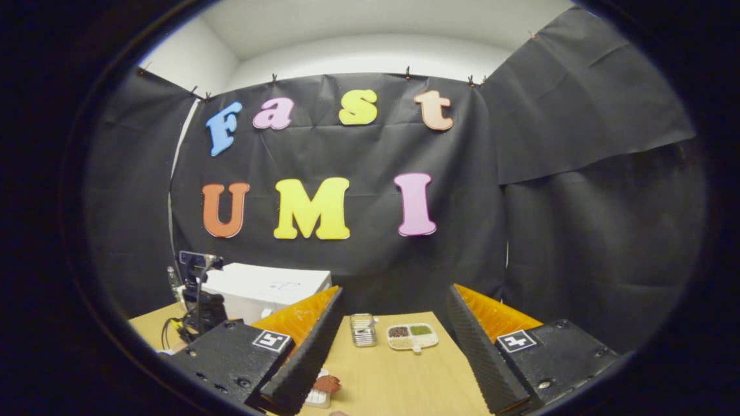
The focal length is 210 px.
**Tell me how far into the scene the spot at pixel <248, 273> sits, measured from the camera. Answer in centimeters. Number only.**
60

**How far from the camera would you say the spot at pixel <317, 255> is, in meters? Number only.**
0.88

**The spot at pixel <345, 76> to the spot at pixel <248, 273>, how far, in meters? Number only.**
1.22

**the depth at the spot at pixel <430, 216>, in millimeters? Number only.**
875

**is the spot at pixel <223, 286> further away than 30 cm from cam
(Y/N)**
Y.

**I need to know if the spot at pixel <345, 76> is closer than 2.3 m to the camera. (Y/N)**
Y.

